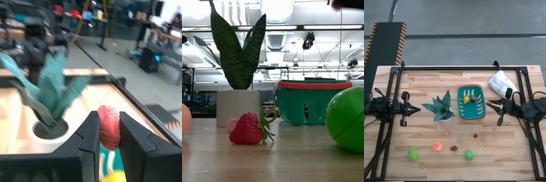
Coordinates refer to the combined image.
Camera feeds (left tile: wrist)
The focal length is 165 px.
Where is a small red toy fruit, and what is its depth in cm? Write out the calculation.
Location: (108, 132)
Endpoints: (108, 106), (112, 150)
Size in pixels = √((112 − 108)² + (150 − 106)²) = 44 px
True size ≈ 2.6 cm
Distance = focal length × true size ÷ size in pixels = 165 × 2.6 ÷ 44 = 9.8 cm
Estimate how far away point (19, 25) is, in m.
1.581
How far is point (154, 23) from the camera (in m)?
3.507
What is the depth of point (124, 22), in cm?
441.2
